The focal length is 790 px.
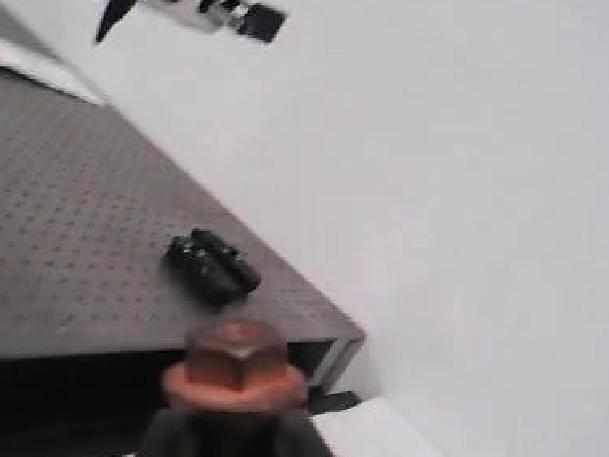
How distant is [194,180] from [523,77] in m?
0.482

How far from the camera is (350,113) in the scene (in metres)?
0.998

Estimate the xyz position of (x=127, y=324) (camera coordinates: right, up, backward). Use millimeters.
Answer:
(-151, -82, -661)

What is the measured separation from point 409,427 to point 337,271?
20.7cm

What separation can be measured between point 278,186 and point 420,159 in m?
0.211

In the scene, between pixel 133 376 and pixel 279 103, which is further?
pixel 279 103

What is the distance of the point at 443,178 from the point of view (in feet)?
3.039

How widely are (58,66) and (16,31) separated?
124 mm

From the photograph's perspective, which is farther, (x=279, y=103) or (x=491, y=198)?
(x=279, y=103)

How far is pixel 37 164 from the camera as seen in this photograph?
0.853 metres

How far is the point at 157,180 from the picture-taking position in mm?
1046

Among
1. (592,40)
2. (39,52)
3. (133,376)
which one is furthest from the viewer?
(39,52)

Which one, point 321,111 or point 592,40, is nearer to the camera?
point 592,40

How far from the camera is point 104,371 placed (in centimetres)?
61.9

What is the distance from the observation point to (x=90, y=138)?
1.039 m

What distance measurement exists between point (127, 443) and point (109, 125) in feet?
2.019

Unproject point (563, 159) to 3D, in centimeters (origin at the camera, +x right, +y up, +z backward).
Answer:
(26.3, 7.0, -85.1)

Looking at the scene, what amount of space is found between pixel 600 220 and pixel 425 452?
31.6 centimetres

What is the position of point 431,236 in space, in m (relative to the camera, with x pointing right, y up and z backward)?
(0.146, -0.010, -0.934)

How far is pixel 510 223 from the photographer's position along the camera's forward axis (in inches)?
34.69

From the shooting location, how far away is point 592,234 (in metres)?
0.834

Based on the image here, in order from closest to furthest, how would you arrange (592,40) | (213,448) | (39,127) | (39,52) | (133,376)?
(213,448)
(133,376)
(592,40)
(39,127)
(39,52)

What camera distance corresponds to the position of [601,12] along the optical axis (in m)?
0.832
